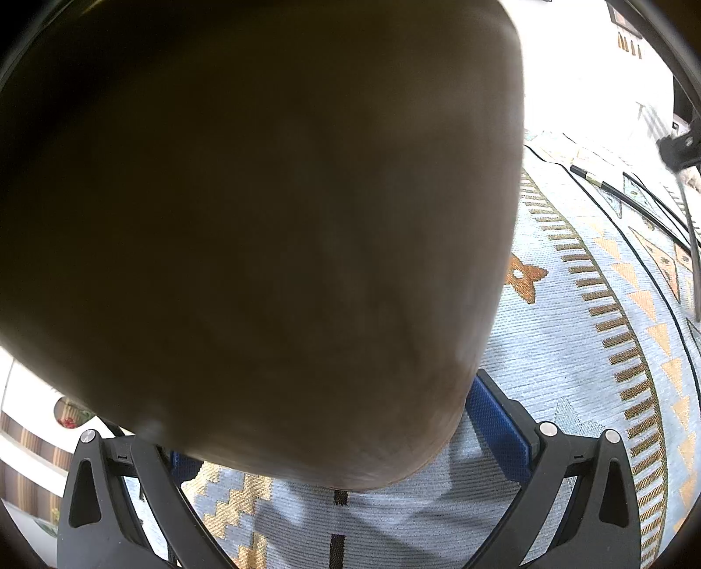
distance camera point x=494, y=358
=> The camera is 11.3 cm from point x=494, y=358.
Tell me the distance between point x=536, y=338 and point x=536, y=146.
=> That's roughly 30.6 cm.
Is point x=536, y=341 further away from the camera than point x=476, y=489?
=> yes
Please tell me the depth of point x=549, y=122 as seen from the camera.
=> About 32.5 cm.
depth from camera for point x=455, y=491
=> Its depth is about 8.0 cm.
Which of point x=536, y=338 and point x=536, y=146 is at the greater distance from the camera?
=> Point x=536, y=146, I'd say.
